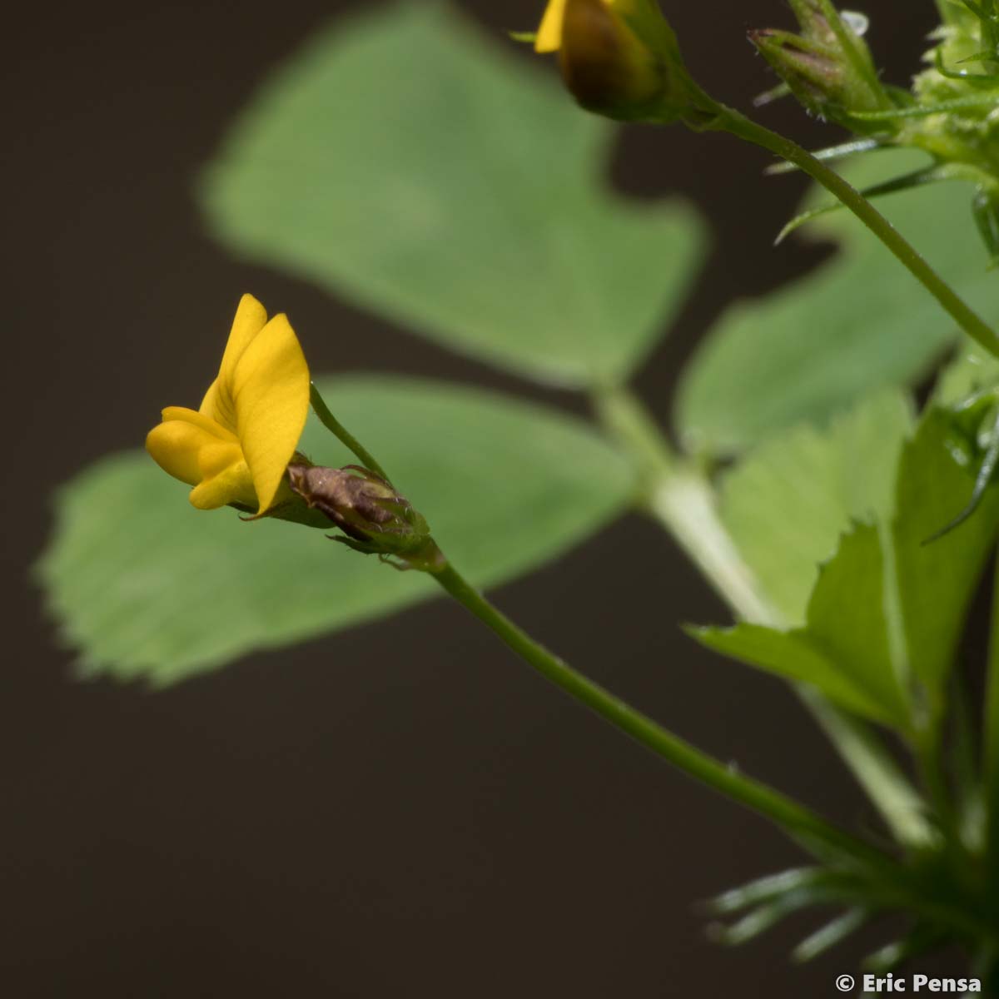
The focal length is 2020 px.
1. what is distance of the green stem at pixel (x=660, y=735) to the camera
A rough figure will do.
0.05 m
2. Pick the nearer of the yellow petal at pixel (x=269, y=405) and the surface at (x=320, y=552).
The yellow petal at pixel (x=269, y=405)
3. How far is the yellow flower at pixel (x=240, y=416) from me, looking through this camera? A rough figure will do.
0.05 m
4. Report the depth value at the surface at (x=951, y=468). A rough figure will do.
0.05 m
5. dist the yellow petal at pixel (x=269, y=405) to the surface at (x=951, y=468)? A rough figure will do.
0.02 m
6. Tell me how far it is between the surface at (x=917, y=464) and the surface at (x=320, y=552). A rough figure will do.
0.03 m
